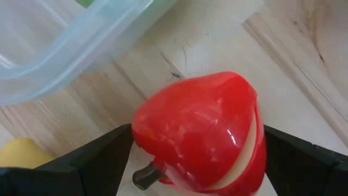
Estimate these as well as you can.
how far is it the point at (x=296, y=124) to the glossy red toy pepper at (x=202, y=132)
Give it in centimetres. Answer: 8.1cm.
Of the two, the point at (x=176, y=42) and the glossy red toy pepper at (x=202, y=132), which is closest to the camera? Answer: The glossy red toy pepper at (x=202, y=132).
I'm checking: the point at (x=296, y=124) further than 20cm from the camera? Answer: Nope.
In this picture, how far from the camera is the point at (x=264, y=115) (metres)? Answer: 0.114m.
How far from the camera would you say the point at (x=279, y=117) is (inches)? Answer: 4.5in.
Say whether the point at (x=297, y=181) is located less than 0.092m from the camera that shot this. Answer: Yep.
